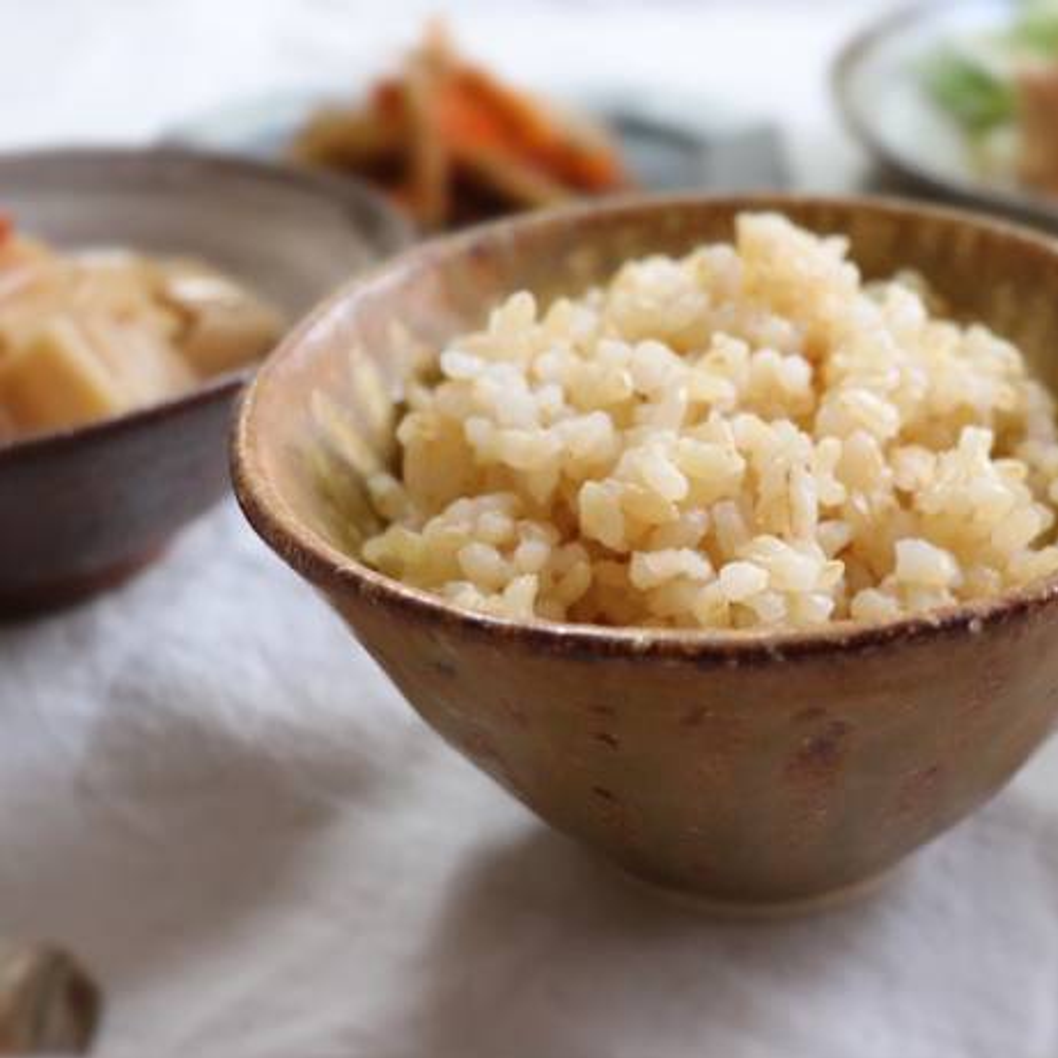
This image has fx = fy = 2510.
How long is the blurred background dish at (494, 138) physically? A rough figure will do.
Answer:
13 cm
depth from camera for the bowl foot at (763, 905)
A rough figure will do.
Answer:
34 cm
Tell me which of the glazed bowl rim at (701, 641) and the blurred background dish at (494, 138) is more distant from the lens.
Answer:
the blurred background dish
